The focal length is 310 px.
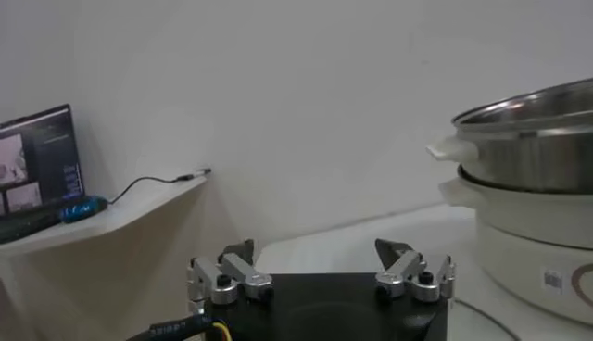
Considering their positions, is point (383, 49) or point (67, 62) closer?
point (383, 49)

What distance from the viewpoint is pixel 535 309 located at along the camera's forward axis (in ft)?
1.126

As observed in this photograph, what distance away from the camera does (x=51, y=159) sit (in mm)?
755

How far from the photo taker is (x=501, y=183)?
33.5 centimetres

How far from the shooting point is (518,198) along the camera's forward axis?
31.5 cm

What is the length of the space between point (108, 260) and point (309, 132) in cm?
65.9

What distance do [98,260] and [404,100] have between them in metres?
0.906

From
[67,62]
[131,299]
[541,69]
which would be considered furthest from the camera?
[131,299]

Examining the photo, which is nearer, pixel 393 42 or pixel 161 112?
pixel 393 42

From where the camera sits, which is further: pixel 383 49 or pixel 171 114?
pixel 171 114

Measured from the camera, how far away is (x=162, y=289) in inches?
32.84

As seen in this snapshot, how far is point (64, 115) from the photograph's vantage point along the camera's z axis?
75.2cm

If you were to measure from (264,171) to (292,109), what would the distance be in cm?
16.3

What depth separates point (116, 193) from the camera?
0.796 meters

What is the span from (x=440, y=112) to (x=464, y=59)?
118 millimetres

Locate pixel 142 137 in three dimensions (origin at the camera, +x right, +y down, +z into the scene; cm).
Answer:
(-39.6, -9.0, 76.2)

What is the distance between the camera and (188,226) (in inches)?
31.15

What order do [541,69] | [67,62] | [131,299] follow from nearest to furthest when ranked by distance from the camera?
[541,69] → [67,62] → [131,299]

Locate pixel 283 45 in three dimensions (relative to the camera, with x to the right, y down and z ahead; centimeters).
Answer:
(-3.7, -28.6, 68.2)

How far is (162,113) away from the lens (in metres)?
0.744

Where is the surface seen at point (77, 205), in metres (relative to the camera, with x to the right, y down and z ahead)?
(-0.391, 0.056, 0.530)

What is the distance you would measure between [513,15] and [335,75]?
1.234ft

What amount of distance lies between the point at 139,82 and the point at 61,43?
220 mm
